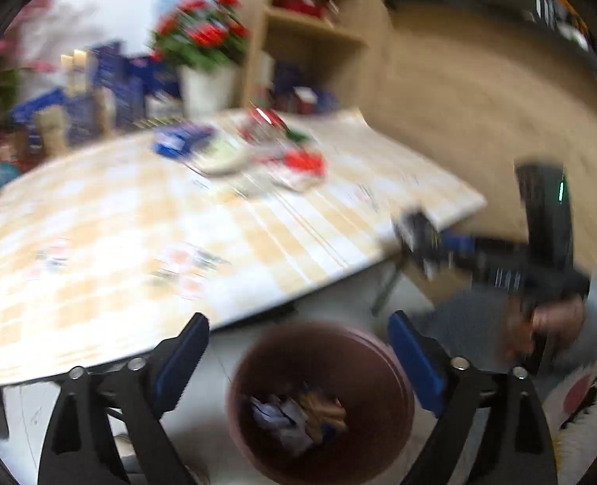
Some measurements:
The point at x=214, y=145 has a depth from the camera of 0.347 m.
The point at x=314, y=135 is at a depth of 0.584 m.
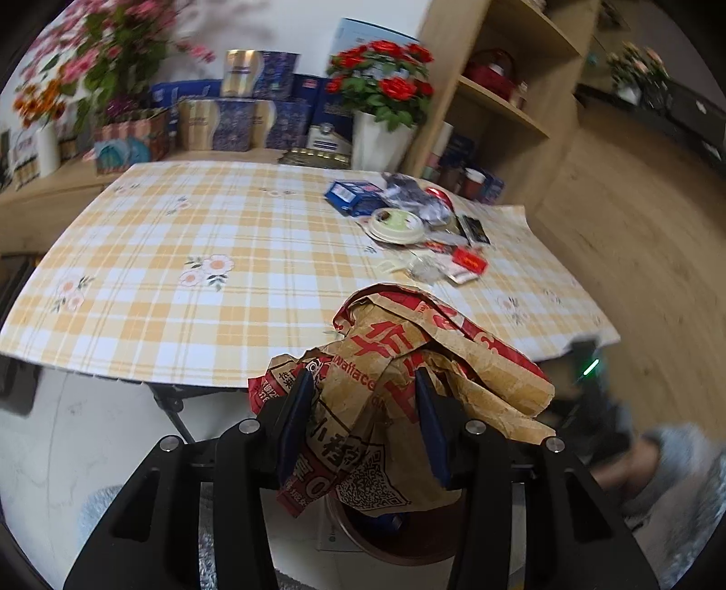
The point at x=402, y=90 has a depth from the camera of 0.492 m.
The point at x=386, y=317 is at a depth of 0.143 m.
